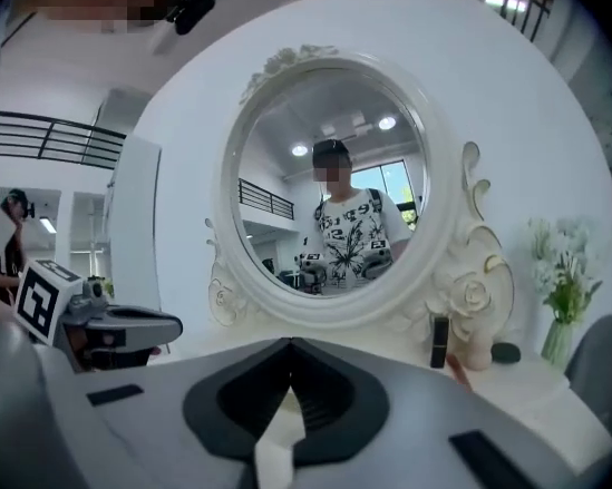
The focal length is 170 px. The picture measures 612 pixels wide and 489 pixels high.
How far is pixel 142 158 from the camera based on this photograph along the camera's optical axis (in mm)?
727

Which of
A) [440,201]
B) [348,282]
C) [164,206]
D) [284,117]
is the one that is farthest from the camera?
[164,206]

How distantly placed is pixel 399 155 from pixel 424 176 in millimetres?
62

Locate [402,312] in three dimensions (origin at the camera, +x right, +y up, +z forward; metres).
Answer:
(0.155, -0.105, 0.238)

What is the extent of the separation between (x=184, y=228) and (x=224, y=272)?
0.343 m

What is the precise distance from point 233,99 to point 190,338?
0.957m

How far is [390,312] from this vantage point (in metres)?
0.240

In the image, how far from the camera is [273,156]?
1.302ft

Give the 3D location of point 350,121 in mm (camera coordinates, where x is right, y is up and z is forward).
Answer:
(99, 262, 316)

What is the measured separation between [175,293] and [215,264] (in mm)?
423

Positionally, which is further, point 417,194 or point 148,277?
point 148,277

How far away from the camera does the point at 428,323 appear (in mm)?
219

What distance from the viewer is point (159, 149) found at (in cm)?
81.9

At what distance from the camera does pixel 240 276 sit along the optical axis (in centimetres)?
36.8

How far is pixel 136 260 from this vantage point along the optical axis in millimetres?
681

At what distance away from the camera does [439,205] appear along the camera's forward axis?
8.54 inches

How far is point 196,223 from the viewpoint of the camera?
20.18 inches

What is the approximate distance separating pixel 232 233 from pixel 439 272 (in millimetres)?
446

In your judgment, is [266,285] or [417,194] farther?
[266,285]

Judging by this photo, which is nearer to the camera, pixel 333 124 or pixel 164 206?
pixel 333 124

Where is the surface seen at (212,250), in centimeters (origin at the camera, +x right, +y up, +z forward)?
(-26.3, -1.4, 43.0)

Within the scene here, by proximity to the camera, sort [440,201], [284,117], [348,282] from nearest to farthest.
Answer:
[440,201]
[348,282]
[284,117]

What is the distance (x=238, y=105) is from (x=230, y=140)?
0.121 m
